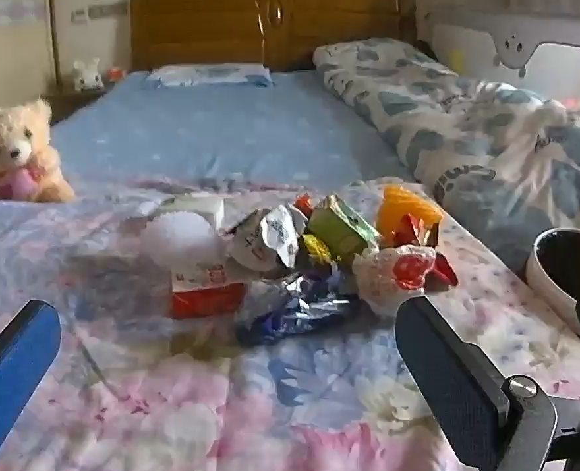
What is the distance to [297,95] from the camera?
1679 millimetres

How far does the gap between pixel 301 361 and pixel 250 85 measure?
1805mm

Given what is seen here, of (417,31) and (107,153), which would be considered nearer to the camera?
(107,153)

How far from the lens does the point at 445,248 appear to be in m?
0.461

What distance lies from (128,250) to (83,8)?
7.920 feet

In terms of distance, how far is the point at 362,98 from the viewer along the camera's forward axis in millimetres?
1369

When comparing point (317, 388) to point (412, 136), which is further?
point (412, 136)

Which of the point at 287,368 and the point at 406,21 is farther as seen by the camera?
the point at 406,21

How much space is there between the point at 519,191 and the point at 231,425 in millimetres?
532

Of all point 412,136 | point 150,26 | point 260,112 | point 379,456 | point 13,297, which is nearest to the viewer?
point 379,456

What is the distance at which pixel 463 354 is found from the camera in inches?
3.30

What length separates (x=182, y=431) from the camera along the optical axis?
24.5cm

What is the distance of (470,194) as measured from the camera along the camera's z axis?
572 mm

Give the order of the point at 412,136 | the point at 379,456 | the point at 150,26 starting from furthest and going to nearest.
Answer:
1. the point at 150,26
2. the point at 412,136
3. the point at 379,456

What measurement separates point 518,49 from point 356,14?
45.40 inches

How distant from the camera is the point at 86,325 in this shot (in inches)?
12.97

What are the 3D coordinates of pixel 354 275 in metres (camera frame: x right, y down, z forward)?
(0.058, 0.036, 0.356)

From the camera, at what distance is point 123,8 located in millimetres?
2070

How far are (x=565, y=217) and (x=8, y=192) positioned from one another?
2.824 ft

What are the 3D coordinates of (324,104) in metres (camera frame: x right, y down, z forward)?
(0.144, -0.506, 1.530)

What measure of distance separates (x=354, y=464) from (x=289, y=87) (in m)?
1.823

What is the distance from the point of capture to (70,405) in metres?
0.249

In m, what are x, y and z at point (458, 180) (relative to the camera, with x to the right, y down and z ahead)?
(0.269, -0.079, 0.603)
